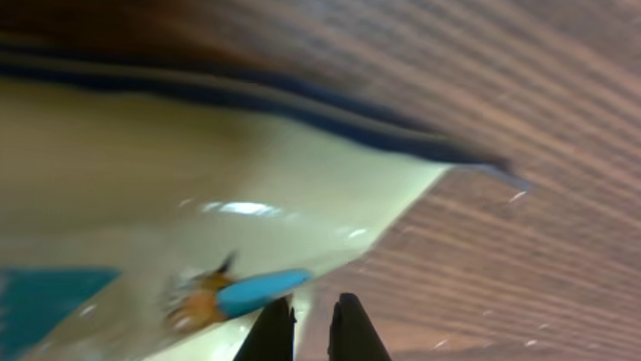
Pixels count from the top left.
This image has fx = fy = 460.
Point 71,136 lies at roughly 76 mm from the camera.
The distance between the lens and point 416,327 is 129 mm.
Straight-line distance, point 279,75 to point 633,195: 103 mm.
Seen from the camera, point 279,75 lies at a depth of 84 mm.
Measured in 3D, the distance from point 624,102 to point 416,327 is 77 mm.
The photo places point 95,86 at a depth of 74 mm.
